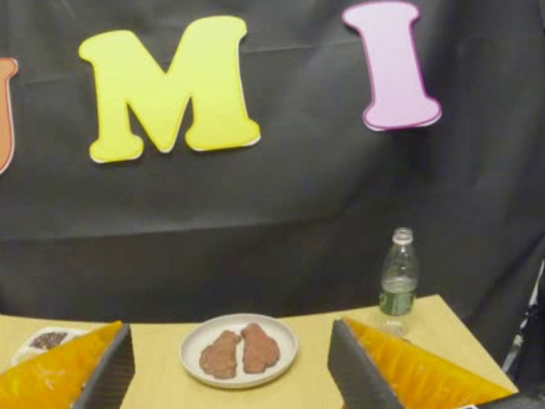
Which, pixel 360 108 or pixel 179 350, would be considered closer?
pixel 179 350

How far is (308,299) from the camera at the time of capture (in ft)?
2.824

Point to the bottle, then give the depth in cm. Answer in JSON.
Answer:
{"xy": [398, 279], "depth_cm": 61.6}

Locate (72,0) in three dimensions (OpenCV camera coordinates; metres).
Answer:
(-0.414, -0.487, 0.655)

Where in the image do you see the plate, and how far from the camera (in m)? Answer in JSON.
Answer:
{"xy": [239, 350], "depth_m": 0.643}

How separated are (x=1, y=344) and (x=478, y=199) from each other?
1.096 metres

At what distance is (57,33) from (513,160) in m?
1.079

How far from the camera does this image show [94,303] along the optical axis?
31.94 inches

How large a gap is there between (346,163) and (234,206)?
0.250 meters

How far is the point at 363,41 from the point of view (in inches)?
29.56

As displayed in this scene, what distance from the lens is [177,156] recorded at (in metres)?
0.769

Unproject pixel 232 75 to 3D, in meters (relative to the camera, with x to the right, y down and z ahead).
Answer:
(-0.075, -0.290, 0.751)

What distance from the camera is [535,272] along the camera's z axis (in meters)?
0.899

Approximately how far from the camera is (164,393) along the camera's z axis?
0.542m

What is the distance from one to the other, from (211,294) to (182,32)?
629mm

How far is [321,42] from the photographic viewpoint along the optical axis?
2.457 feet

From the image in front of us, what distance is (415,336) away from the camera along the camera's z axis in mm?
629

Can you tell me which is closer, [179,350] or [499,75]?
[179,350]
